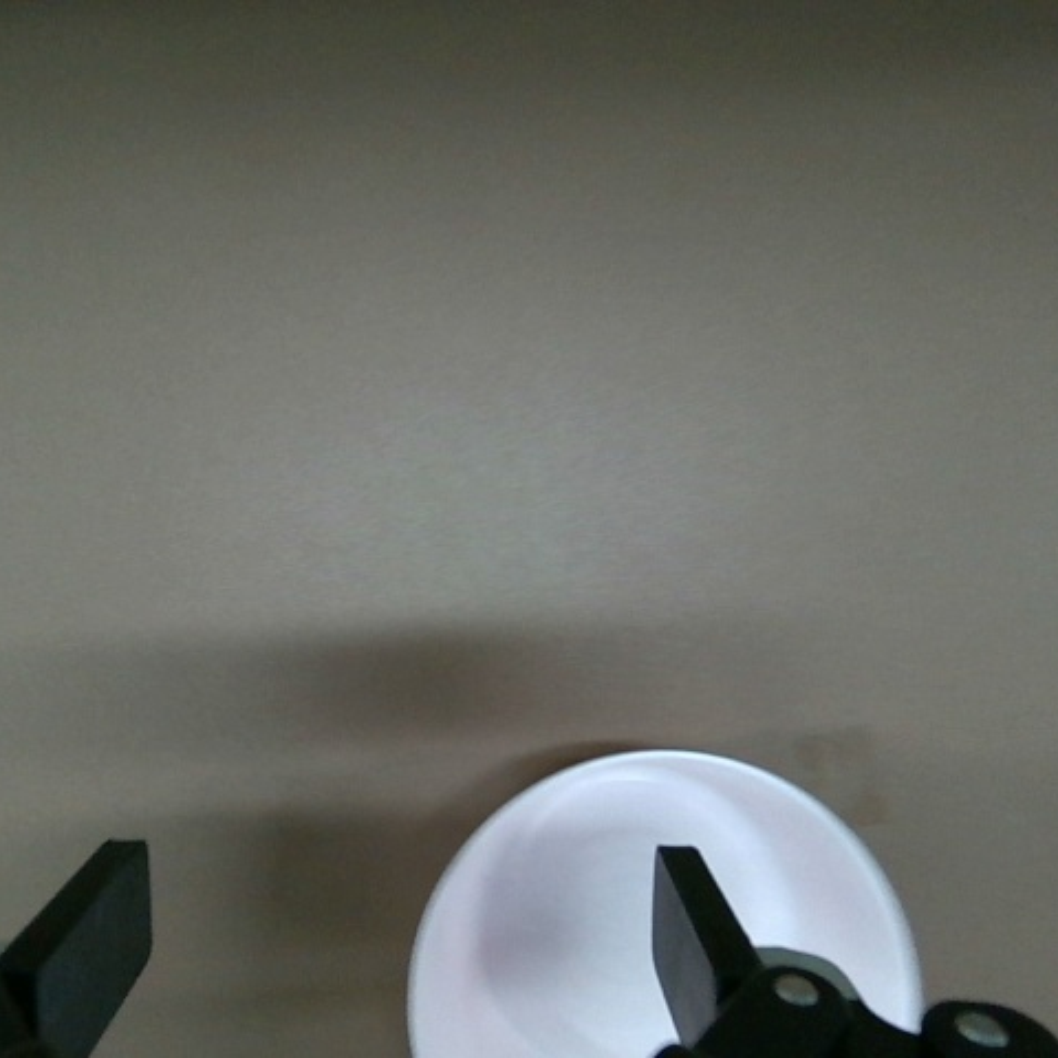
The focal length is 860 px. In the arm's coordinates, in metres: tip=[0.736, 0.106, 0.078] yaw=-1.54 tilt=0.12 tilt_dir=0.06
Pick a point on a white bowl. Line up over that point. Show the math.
White bowl: pixel (532, 953)
Where the gripper would land: (425, 760)
Offset right in the image ≈ 0.029 m
Offset up in the image ≈ -0.056 m
Image right, in the arm's axes = (cos(yaw), sin(yaw)) = (cos(-1.54), sin(-1.54)) = (0.031, -1.000)
Image up, in the arm's axes = (-sin(yaw), cos(yaw)) = (1.000, 0.031)
Move = offset right × image right + offset up × image up = 0.029 × (0.031, -1.000) + (-0.056) × (1.000, 0.031) = (-0.055, -0.031) m
Goal = tip + move = (0.736, 0.106) + (-0.055, -0.031) = (0.681, 0.075) m
Length of the move = √((-0.055)² + (-0.031)²) = 0.063 m
Already lined up (within 0.02 m)? 0.063 ≥ 0.02, so no
